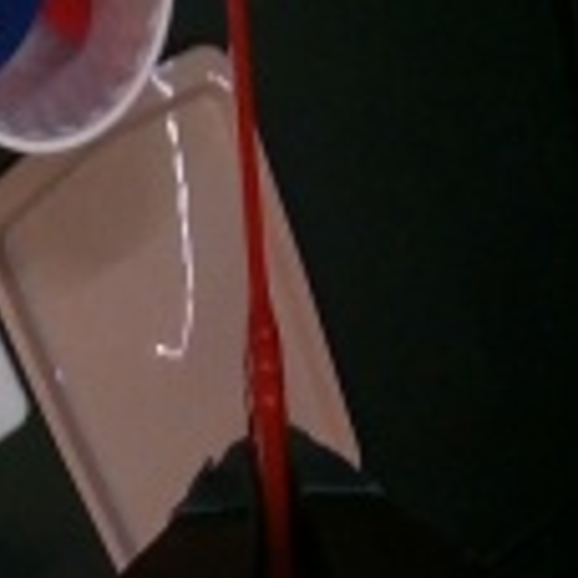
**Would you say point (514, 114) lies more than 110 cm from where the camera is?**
no

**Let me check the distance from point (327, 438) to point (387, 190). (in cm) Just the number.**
11

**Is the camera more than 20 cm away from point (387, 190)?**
yes

